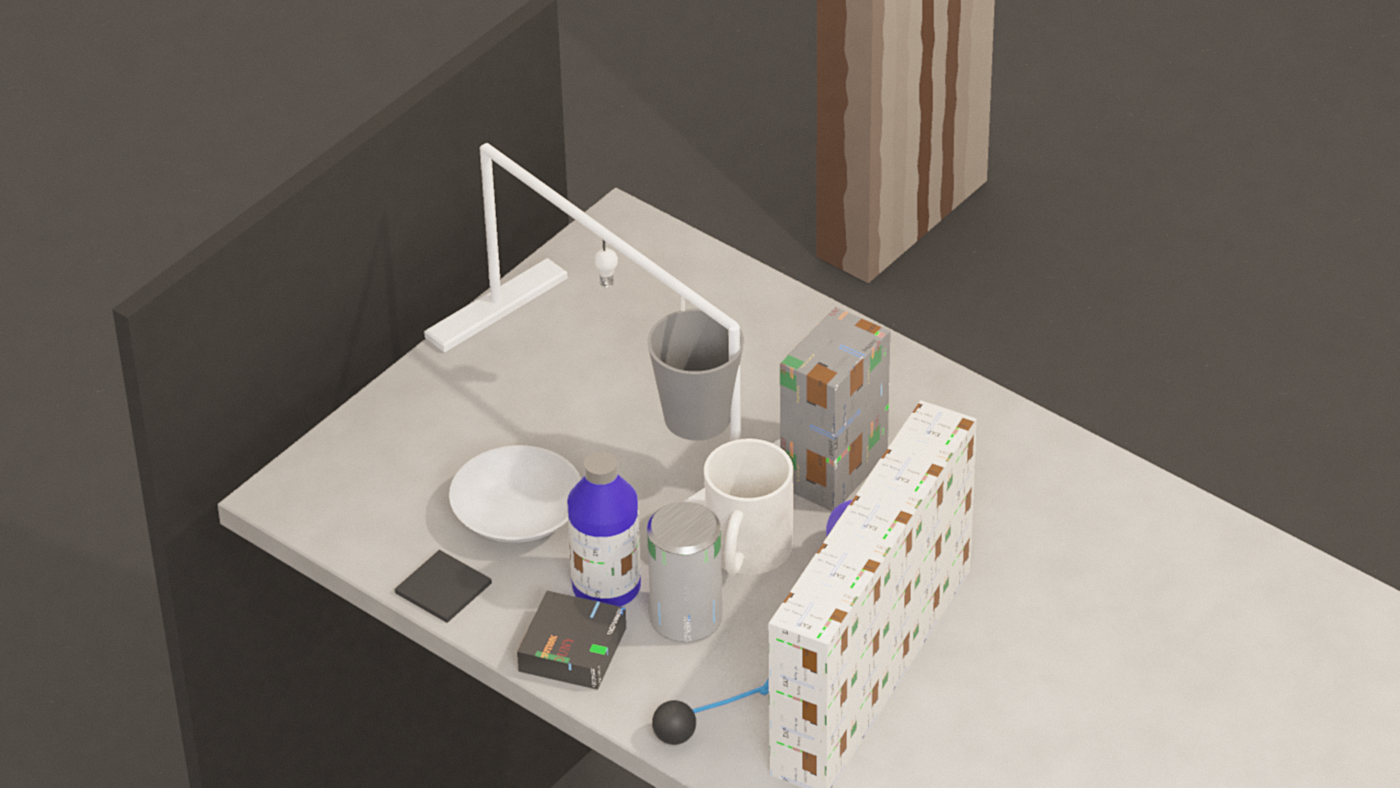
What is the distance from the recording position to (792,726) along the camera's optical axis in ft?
11.05

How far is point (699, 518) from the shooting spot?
3490mm

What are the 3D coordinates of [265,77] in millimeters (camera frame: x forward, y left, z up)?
(5645, 629, 458)

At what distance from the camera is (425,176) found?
3873mm

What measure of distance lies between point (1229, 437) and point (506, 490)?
1626mm

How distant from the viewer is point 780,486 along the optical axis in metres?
3.62

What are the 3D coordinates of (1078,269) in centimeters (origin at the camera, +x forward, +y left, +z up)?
(530.7, -51.5, 16.9)

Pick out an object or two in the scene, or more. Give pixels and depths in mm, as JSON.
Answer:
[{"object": "bulb", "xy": [606, 266], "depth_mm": 3659}, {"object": "tile", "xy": [443, 586], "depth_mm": 3595}]

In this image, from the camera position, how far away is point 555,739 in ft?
15.10

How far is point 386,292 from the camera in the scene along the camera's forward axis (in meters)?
3.91

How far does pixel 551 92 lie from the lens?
399.0 centimetres

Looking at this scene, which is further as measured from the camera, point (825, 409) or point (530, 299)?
point (530, 299)

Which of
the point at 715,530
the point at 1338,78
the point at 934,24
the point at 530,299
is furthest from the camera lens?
the point at 1338,78

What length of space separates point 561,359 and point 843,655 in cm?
62.0

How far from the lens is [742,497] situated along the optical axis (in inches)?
143.63

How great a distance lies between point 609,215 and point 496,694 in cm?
70.9

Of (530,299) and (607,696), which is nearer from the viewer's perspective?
(607,696)

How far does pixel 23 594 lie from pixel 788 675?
5.970 ft
